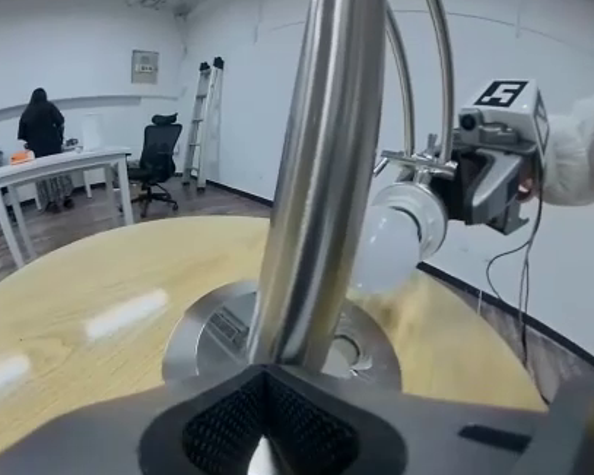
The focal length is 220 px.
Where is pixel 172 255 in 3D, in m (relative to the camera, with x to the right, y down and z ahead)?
(-0.170, 0.023, 0.272)

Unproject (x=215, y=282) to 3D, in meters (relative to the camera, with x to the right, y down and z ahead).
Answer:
(-0.093, 0.052, 0.238)

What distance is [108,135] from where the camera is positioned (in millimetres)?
2677

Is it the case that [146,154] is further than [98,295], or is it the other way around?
[146,154]

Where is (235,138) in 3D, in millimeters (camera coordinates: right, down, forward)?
(-831, -1420, 2909)

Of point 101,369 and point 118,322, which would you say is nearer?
point 101,369

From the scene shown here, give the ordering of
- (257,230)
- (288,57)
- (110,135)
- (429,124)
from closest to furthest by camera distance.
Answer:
(257,230) → (429,124) → (288,57) → (110,135)

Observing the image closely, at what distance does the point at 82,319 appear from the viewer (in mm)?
145

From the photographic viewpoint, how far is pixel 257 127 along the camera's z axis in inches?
104.47

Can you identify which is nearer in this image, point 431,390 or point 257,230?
point 431,390

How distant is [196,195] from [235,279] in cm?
309.1

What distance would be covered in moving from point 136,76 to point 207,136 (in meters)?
1.755

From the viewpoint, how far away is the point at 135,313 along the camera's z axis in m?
0.172

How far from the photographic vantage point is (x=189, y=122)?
3.420 meters

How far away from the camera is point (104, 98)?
7.863 feet

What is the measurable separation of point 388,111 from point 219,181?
258.8 centimetres

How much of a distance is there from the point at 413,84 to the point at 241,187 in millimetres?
2408

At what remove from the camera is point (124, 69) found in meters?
2.436

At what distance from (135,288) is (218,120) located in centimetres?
351.0

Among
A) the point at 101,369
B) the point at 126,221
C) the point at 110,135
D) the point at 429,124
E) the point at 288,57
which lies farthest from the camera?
the point at 110,135

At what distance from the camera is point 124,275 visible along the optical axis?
0.216 meters

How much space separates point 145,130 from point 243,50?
166.8 centimetres

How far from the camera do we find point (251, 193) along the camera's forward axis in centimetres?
302.2
